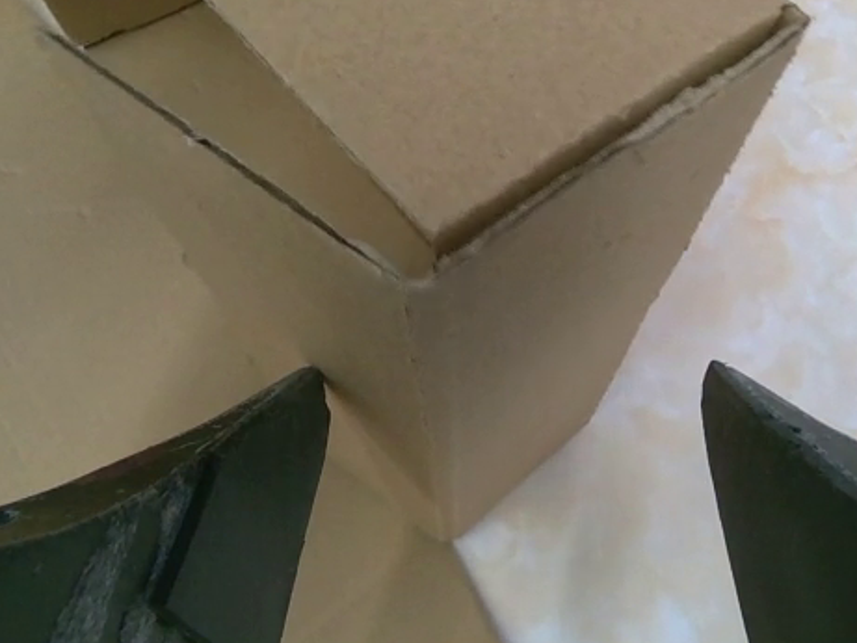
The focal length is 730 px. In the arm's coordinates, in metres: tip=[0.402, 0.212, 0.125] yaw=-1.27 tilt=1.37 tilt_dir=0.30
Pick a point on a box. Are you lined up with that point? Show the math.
Box: pixel (454, 99)
Spot straight below the gripper: (517, 385)
Error right in the image ≈ -0.009 m
Error up in the image ≈ 0.005 m
Image right, in the arm's axes = (cos(yaw), sin(yaw)) = (cos(-1.27), sin(-1.27)) = (0.296, -0.955)
Image up, in the arm's axes = (-sin(yaw), cos(yaw)) = (0.955, 0.296)
Move = error right · image right + error up · image up = -0.009 · (0.296, -0.955) + 0.005 · (0.955, 0.296) = (0.002, 0.010) m
Goal = tip + move = (0.402, 0.212) + (0.002, 0.010) = (0.404, 0.222) m
Length of the move = √(0.002² + 0.010²) = 0.010 m
Lined up (within 0.02 m)? 0.010 < 0.02, so yes
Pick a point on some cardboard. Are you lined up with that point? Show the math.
Cardboard: pixel (86, 350)
Spot straight below the gripper: (517, 385)
Error right in the image ≈ -0.152 m
Error up in the image ≈ 0.048 m
Image right, in the arm's axes = (cos(yaw), sin(yaw)) = (cos(-1.27), sin(-1.27)) = (0.296, -0.955)
Image up, in the arm's axes = (-sin(yaw), cos(yaw)) = (0.955, 0.296)
Move = error right · image right + error up · image up = -0.152 · (0.296, -0.955) + 0.048 · (0.955, 0.296) = (0.001, 0.159) m
Goal = tip + move = (0.402, 0.212) + (0.001, 0.159) = (0.403, 0.371) m
Length of the move = √(0.001² + 0.159²) = 0.159 m
Lined up (within 0.02 m)? 0.159 ≥ 0.02, so no
